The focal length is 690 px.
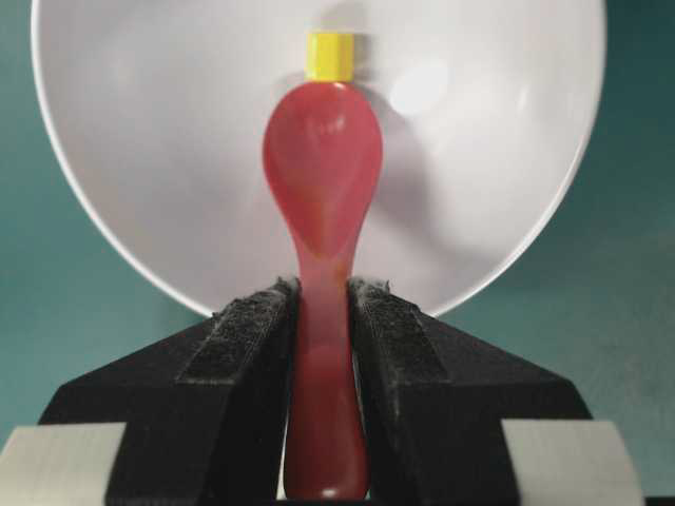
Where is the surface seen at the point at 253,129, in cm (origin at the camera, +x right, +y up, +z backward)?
(-2.5, 4.3, -21.9)

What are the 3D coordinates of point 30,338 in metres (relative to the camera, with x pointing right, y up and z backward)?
(-0.143, -0.036, -0.323)

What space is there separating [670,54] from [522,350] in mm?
109

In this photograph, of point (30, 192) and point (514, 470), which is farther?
point (30, 192)

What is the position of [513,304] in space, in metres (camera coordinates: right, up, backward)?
(0.064, -0.015, -0.246)

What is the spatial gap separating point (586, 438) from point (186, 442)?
4.4 cm

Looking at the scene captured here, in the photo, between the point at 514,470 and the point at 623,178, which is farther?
the point at 623,178

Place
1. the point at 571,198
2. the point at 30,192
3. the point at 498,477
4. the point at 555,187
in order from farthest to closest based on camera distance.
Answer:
the point at 30,192, the point at 571,198, the point at 555,187, the point at 498,477

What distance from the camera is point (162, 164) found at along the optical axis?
0.204 m

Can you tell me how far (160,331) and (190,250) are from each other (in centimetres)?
11.4

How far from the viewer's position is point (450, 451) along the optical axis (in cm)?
7.5

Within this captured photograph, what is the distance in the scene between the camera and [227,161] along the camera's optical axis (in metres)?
0.216

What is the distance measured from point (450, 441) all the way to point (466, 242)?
0.140 metres

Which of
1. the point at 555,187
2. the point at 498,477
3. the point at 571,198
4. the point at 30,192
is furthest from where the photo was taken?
the point at 30,192

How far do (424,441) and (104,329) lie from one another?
260 mm

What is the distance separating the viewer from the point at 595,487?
0.070 metres

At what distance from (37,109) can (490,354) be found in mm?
232

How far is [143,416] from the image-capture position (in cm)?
7.9

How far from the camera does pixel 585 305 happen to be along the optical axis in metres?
0.236

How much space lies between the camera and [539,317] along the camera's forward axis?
24.3cm

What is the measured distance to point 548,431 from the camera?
7.7cm

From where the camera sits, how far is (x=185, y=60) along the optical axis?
0.681 ft

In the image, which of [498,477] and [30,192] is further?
[30,192]
